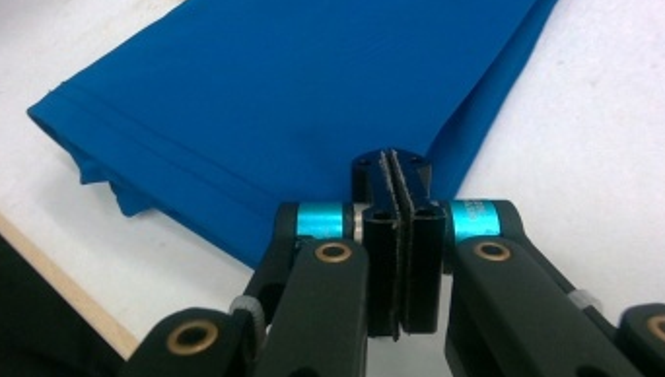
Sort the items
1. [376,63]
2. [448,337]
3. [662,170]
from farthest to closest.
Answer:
[376,63]
[662,170]
[448,337]

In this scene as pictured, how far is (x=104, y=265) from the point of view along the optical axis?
157 millimetres

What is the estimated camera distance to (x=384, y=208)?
8.5 centimetres

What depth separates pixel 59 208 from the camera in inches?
7.15

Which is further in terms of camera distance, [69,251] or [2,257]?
[2,257]

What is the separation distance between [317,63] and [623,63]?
10.8 centimetres

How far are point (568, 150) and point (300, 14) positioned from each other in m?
0.129

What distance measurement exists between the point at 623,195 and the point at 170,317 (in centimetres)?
11.4

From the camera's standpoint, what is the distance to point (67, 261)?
164 millimetres

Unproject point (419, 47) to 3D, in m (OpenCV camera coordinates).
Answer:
(0.033, -0.054, 0.161)

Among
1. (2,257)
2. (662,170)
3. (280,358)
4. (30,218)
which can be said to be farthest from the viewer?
(2,257)

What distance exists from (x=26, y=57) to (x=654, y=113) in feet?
1.077

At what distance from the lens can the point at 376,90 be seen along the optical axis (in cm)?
15.5

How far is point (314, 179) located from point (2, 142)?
0.190 meters

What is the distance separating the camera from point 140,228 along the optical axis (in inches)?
6.32

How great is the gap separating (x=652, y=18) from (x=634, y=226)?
78 mm

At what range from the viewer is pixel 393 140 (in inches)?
5.27

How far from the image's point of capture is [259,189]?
0.455 feet

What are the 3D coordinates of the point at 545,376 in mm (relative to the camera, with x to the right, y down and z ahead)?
(24, 21, 47)

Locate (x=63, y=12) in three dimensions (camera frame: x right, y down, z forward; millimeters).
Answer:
(-181, -118, 286)

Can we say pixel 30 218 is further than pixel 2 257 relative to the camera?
No

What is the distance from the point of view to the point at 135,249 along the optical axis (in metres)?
0.156
